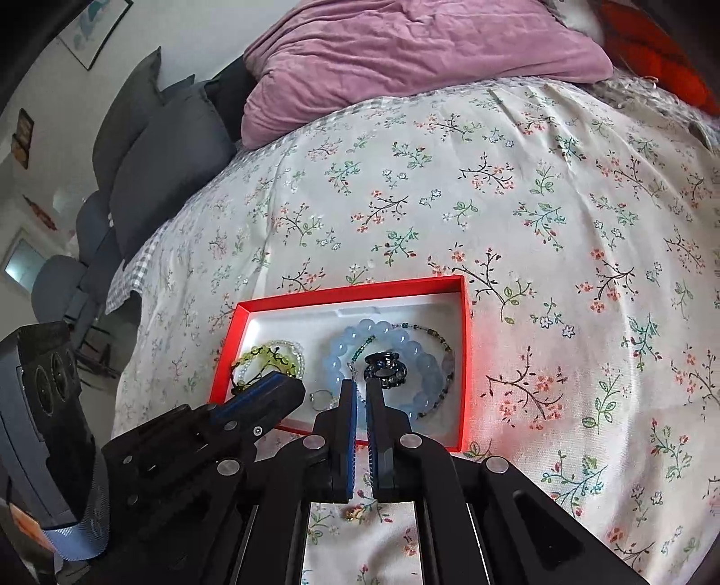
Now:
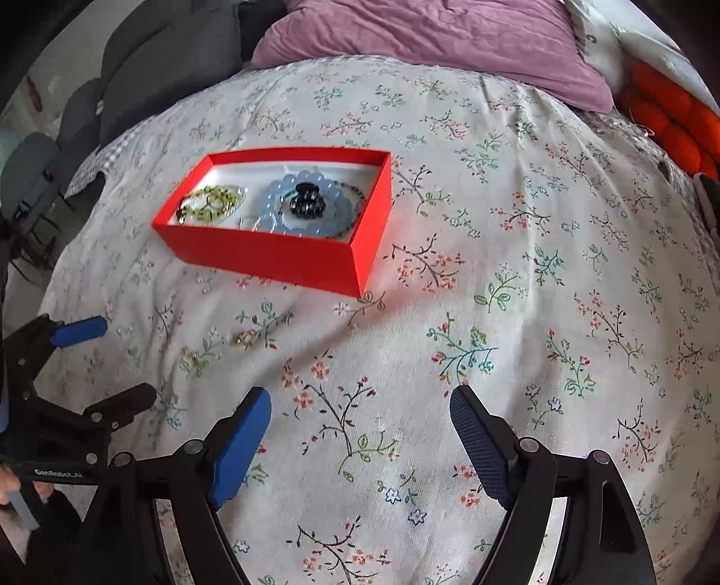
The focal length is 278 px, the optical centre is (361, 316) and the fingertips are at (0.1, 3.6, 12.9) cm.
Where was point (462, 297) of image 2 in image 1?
[571, 426]
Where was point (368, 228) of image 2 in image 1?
[462, 382]
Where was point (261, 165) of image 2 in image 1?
[308, 311]
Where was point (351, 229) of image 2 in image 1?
[446, 400]
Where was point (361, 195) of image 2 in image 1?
[444, 343]
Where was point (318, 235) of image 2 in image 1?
[413, 419]
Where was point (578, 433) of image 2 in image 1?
[674, 513]
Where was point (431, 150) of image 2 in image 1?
[487, 219]
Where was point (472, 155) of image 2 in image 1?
[534, 212]
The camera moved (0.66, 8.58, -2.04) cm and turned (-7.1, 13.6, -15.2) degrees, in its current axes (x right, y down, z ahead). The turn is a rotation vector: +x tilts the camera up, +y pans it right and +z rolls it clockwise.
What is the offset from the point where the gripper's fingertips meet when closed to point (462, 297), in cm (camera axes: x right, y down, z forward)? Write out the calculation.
In image 1: (571, 426)
Lens distortion: too large to triangulate
Depth by eye ≈ 17.1 cm
Right of the camera ≈ 6.5 cm
Down from the camera ≈ -1.2 cm
Offset = (right, down, depth) - fingertips = (6.5, -1.2, 17.1) - (0.1, 3.6, 12.9) = (6.4, -4.8, 4.2) cm
Between the fingers? no
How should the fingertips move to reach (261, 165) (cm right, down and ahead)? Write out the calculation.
In image 1: (308, 311)
Lens distortion: too large to triangulate
Depth by eye ≈ 20.2 cm
Right of the camera ≈ -8.5 cm
Down from the camera ≈ -12.9 cm
Offset = (right, down, depth) - fingertips = (-8.5, -12.9, 20.2) - (0.1, 3.6, 12.9) = (-8.6, -16.5, 7.3) cm
Between the fingers? no
